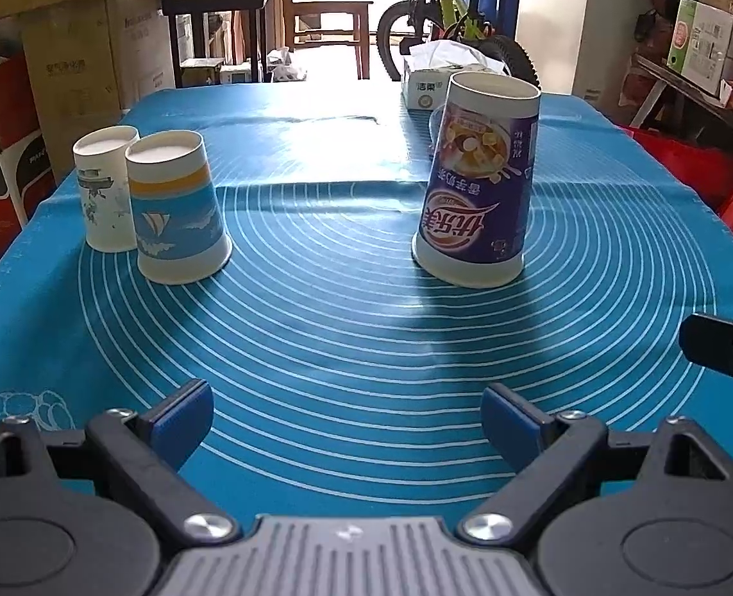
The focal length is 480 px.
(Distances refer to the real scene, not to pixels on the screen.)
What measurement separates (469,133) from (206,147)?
294mm

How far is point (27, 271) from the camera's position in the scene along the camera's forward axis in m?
0.282

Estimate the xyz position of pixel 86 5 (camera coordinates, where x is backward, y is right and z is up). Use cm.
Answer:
(-61.8, -49.5, 51.4)

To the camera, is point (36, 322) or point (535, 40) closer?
point (36, 322)

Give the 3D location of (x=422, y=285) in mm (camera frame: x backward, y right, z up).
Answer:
(-291, 35, 7)

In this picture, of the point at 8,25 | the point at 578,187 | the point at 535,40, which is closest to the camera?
the point at 578,187

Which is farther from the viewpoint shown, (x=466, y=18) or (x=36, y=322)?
(x=466, y=18)

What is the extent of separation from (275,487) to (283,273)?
145 millimetres

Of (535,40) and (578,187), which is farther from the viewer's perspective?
(535,40)

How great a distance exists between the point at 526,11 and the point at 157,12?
1.435 meters

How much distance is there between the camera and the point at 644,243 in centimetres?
33.8

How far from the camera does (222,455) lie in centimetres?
19.7

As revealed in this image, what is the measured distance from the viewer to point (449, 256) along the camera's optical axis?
286 millimetres

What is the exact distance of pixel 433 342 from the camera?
0.833ft

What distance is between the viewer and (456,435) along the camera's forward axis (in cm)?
20.9

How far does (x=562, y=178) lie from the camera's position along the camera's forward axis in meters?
0.414

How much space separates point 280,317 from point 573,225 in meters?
0.239

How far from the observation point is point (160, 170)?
242mm

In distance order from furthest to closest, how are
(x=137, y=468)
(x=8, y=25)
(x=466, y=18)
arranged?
(x=466, y=18)
(x=8, y=25)
(x=137, y=468)

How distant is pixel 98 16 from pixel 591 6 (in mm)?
1306

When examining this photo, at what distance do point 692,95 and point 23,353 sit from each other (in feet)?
4.094

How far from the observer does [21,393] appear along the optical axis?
0.205 metres

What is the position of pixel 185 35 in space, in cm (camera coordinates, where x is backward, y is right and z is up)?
(-95.3, -43.0, 62.2)
